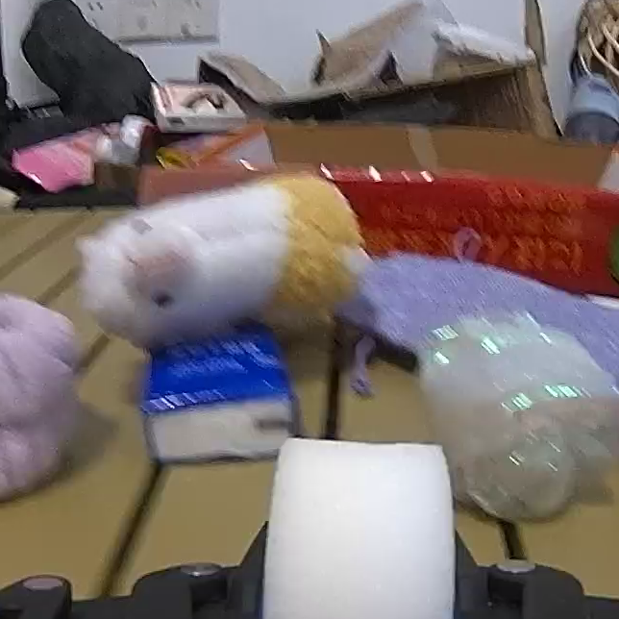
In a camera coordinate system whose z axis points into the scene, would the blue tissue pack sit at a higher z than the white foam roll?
yes
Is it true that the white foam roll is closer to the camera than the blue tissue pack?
yes
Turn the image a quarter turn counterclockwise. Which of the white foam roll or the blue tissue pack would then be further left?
the blue tissue pack
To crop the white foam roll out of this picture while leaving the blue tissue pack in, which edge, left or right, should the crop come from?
right
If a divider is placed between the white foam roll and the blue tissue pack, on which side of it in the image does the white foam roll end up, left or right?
right
